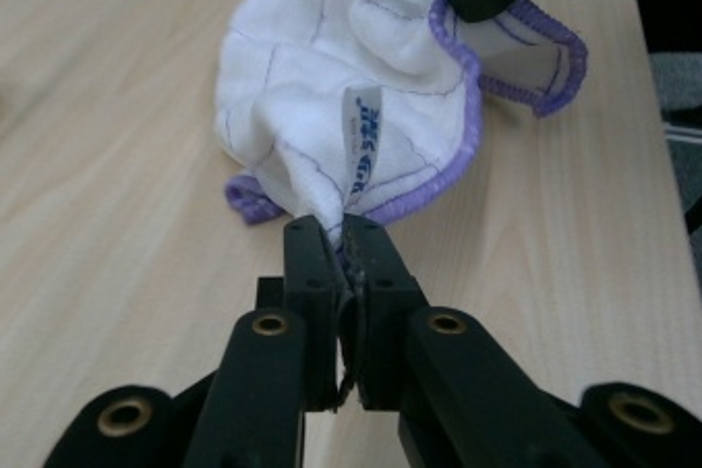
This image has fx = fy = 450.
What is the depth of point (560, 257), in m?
0.16
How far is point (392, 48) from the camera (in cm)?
16.6
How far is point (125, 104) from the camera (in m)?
0.23
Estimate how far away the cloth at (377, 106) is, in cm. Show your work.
Physical span ≈ 14.8 cm
Edges: (218, 106), (562, 106)
Apparent span = 562 − 218 = 344 px
Distance from the camera = focal length × physical span / apparent span = 450 × 14.8 / 344 = 19.4 cm
